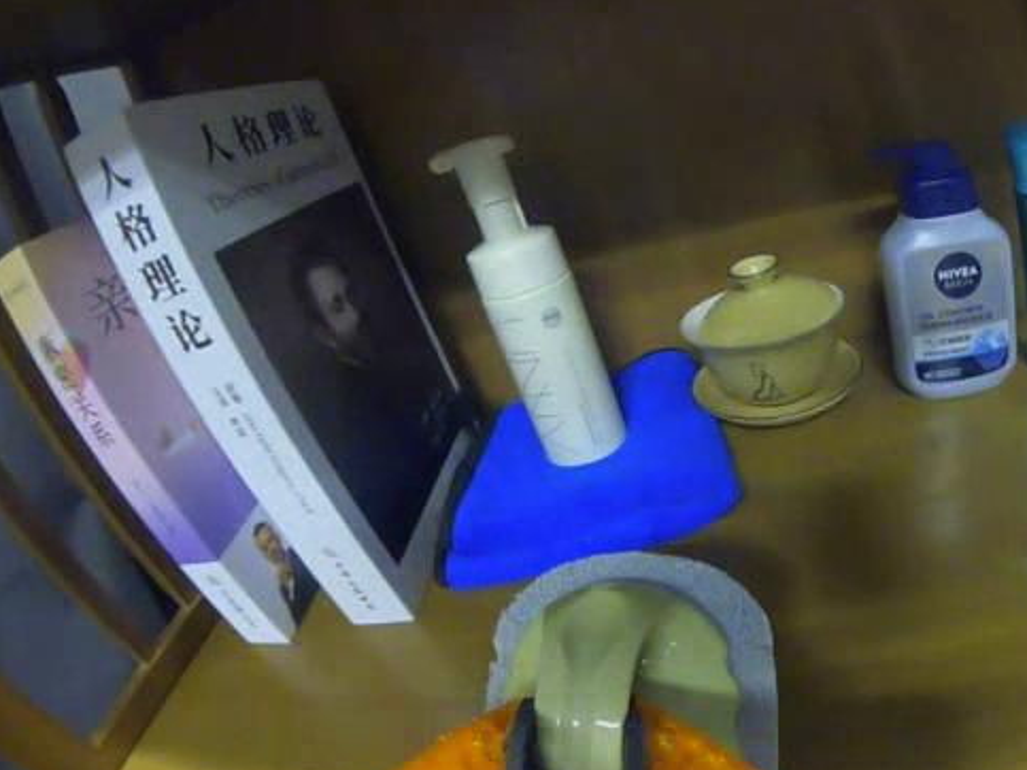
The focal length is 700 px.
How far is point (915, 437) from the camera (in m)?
0.296
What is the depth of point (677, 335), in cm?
40.1
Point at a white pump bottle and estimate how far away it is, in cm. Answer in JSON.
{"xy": [522, 273], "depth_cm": 29.0}
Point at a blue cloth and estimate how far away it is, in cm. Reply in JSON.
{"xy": [541, 513], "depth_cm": 29.5}
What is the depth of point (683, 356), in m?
0.398
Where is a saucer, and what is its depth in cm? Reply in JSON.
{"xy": [719, 407], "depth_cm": 33.6}
